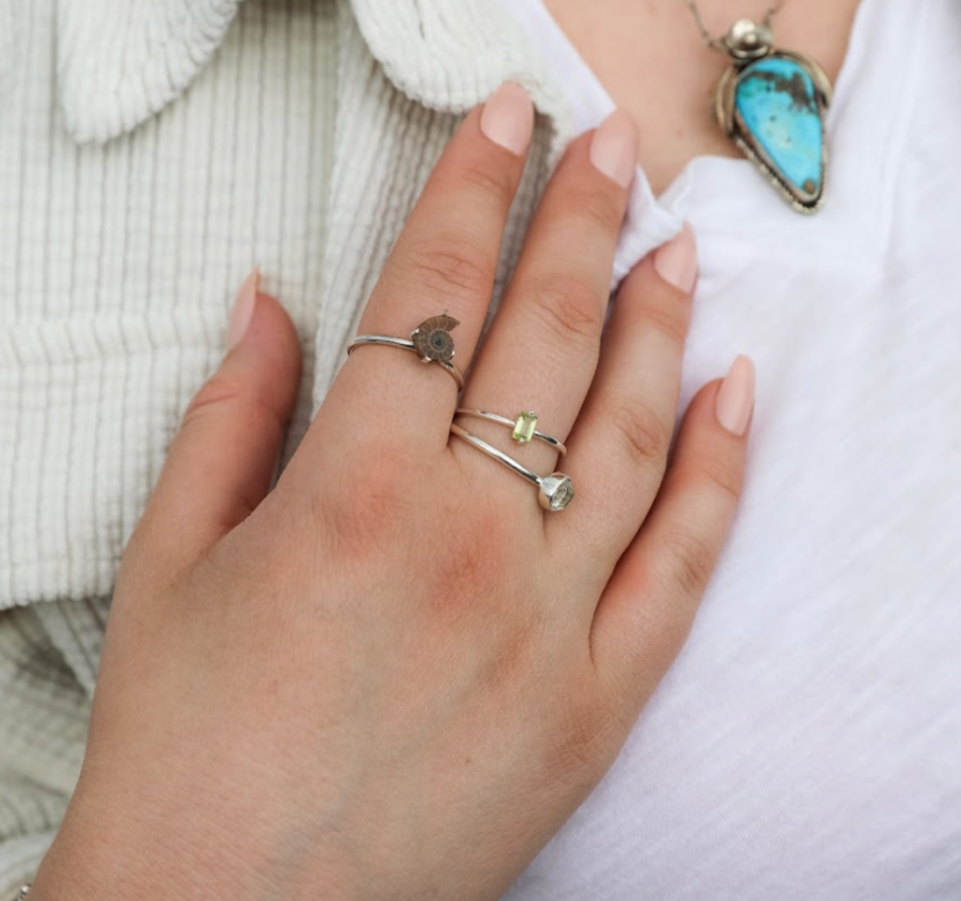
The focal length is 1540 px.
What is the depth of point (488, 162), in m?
0.285
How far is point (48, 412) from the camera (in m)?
0.300
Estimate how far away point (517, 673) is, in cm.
27.1
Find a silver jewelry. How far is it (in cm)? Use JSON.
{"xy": [546, 485], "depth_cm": 27.5}
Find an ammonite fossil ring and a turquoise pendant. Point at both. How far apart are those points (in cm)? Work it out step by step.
Ammonite fossil ring: pixel (423, 343), depth ≈ 27.1 cm
Turquoise pendant: pixel (777, 112), depth ≈ 29.6 cm
Gap in the image plane ≈ 8.2 cm
Depth gap = 29.6 - 27.1 = 2.5 cm
Total distance = sqrt(gap in the image plane^2 + depth gap^2) = sqrt(8.2^2 + 2.5^2) = 8.6 cm
